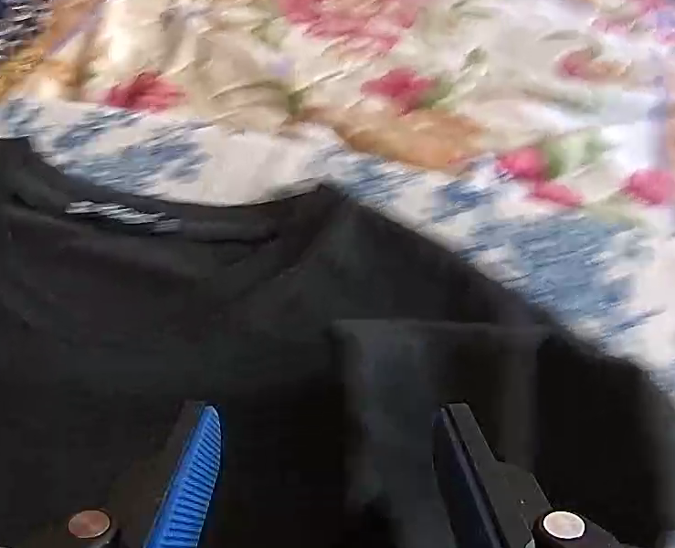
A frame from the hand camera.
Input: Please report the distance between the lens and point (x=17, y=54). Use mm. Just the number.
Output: 325
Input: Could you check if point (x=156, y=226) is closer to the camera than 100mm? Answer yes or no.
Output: No.
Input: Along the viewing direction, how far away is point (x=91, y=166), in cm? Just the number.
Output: 27.4
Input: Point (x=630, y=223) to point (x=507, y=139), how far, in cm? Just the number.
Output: 18.1
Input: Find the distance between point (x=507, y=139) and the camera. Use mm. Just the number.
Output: 652
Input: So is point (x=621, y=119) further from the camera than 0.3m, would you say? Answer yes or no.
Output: Yes.
